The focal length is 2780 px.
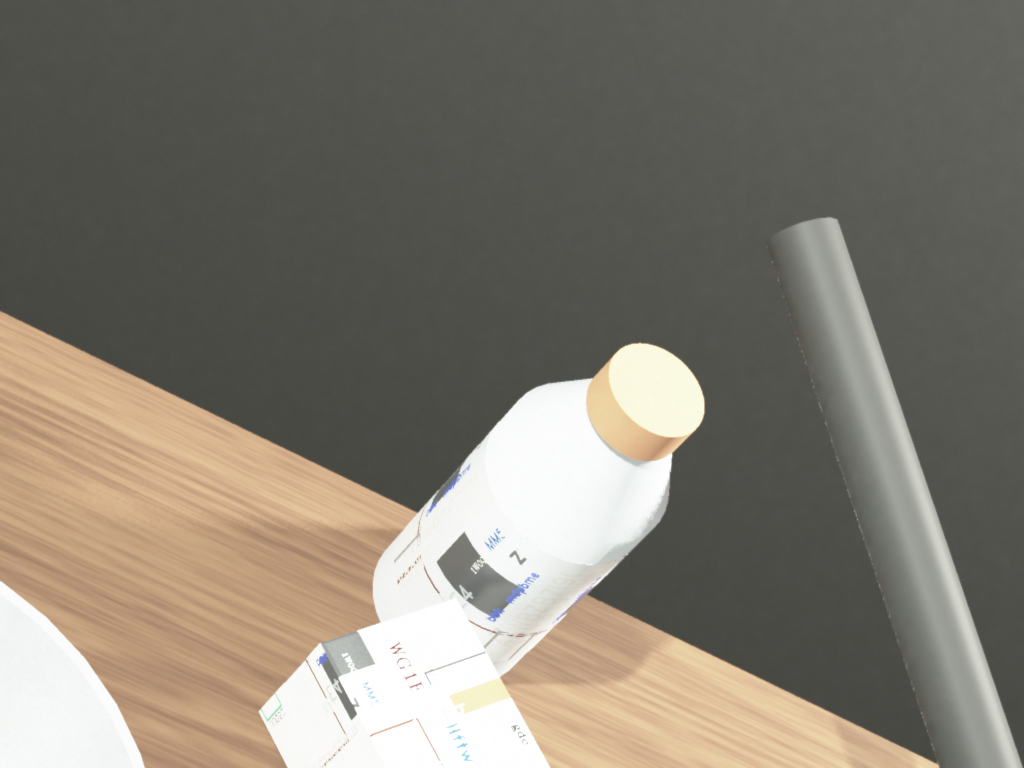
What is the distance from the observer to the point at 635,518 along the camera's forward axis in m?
0.775

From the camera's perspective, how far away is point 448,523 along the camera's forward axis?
80.1cm

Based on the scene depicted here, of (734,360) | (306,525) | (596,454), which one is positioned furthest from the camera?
(734,360)

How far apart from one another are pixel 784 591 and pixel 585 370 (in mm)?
173

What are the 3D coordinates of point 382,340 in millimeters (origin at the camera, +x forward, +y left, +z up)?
(1281, 60, 20)

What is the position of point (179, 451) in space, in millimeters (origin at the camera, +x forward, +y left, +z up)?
(833, 100, -20)

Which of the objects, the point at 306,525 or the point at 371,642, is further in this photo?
the point at 306,525

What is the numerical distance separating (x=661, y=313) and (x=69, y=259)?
27.5cm

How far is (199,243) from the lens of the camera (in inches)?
49.44

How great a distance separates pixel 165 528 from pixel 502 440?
109mm

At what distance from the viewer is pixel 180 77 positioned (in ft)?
3.876

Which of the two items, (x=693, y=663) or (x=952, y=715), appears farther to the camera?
(x=693, y=663)

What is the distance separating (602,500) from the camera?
76.7cm

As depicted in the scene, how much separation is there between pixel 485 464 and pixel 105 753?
0.474ft

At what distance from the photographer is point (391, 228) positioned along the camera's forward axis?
48.25 inches

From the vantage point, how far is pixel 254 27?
3.781ft

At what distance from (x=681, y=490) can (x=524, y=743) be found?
0.550 m

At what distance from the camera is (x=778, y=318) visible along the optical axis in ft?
4.010

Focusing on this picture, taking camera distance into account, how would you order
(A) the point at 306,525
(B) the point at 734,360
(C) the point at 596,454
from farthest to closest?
1. (B) the point at 734,360
2. (A) the point at 306,525
3. (C) the point at 596,454

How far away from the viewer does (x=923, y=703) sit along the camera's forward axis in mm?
772

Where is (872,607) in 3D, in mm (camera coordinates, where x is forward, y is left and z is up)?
(1359, -176, -109)

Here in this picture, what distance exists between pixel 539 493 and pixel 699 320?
47.4 cm
